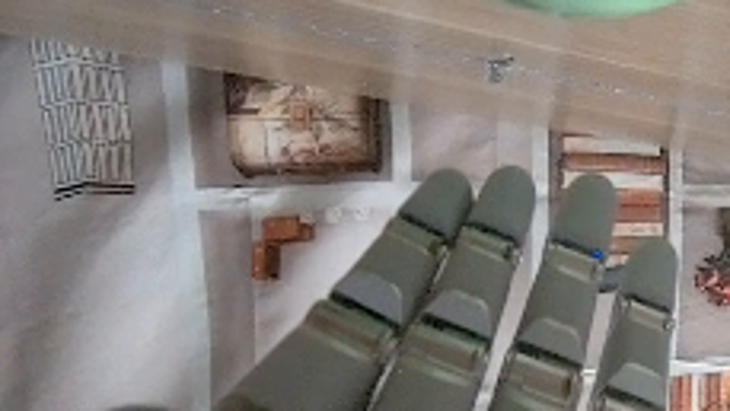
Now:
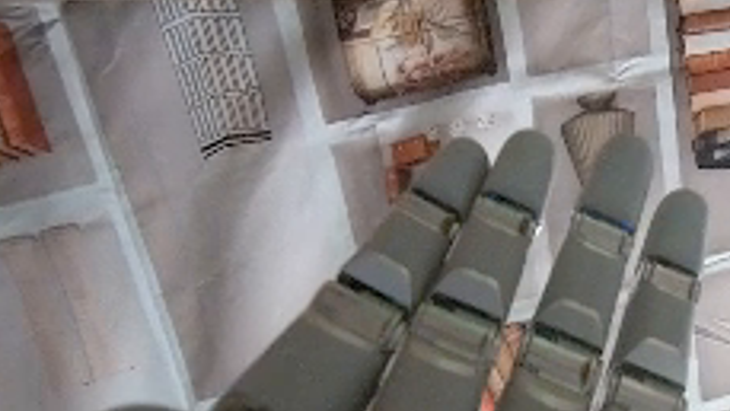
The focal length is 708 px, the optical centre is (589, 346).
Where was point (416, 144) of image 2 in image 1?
[289, 224]
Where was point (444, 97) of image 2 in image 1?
[326, 184]
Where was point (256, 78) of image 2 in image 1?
[129, 132]
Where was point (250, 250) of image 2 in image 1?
[90, 300]
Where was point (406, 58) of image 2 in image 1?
[291, 142]
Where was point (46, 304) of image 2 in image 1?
out of view
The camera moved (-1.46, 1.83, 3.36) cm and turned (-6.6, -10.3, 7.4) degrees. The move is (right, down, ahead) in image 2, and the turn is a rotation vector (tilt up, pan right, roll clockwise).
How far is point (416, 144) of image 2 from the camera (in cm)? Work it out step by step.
Same point in image 1: (289, 224)
Lens distortion: small, but non-square pixels can throw off triangulation
Estimated depth: about 67.3 cm
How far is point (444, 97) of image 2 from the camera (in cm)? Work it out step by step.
Same point in image 1: (326, 184)
Lens distortion: small, but non-square pixels can throw off triangulation
Estimated depth: about 66.9 cm
